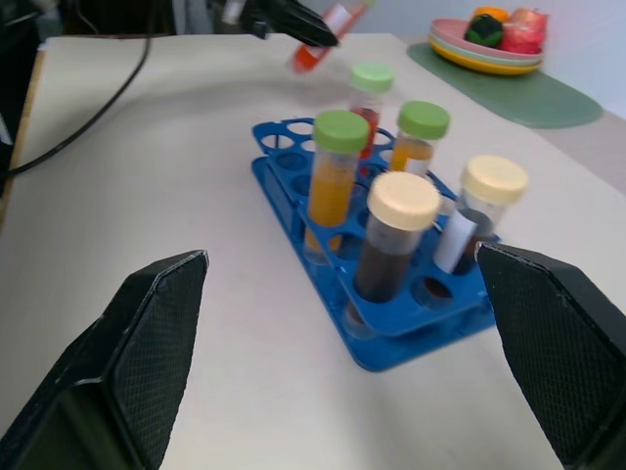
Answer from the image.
(1) Please estimate how far the surface at (124, 303) lies from the surface at (260, 376). I need it in centimetres. No need to be exact.
Solution: 18 centimetres
(2) What's the camera's distance to the surface at (260, 376)? I need it in centimetres. No need to be exact.
Solution: 23 centimetres
(3) Quick one: depth of the surface at (138, 443)? I need it in centimetres. No need to be exact.
Solution: 6 centimetres
(4) Where along the depth axis is the surface at (352, 81), counting from the camera? I need it in centimetres. No need to be exact.
Solution: 30 centimetres
